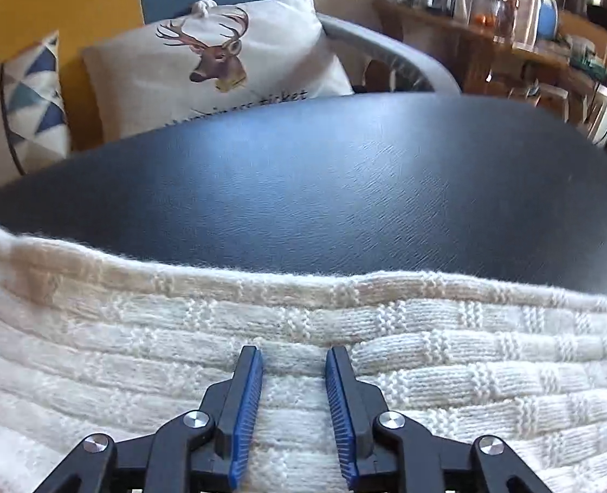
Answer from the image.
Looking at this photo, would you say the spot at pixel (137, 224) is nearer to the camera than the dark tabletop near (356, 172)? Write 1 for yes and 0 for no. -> 1
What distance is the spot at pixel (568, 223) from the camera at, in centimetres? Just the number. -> 19.5
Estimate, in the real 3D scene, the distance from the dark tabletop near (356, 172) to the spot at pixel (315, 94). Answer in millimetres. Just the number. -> 467
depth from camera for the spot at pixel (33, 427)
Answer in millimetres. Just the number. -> 91
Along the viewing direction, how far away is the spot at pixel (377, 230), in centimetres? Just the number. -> 18.4
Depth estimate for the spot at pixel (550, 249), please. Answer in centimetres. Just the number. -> 17.7
